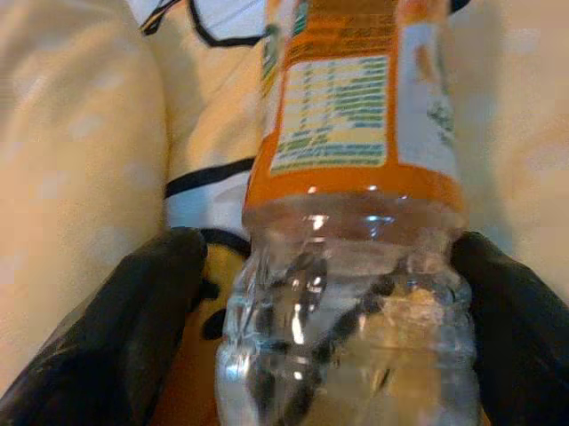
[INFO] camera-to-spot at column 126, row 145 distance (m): 0.118
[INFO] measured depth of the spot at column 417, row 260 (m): 0.072
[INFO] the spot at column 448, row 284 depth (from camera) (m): 0.073
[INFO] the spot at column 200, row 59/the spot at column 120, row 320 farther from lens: spot at column 200, row 59
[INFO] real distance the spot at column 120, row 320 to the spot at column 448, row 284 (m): 0.062
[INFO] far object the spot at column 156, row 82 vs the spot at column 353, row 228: spot at column 156, row 82
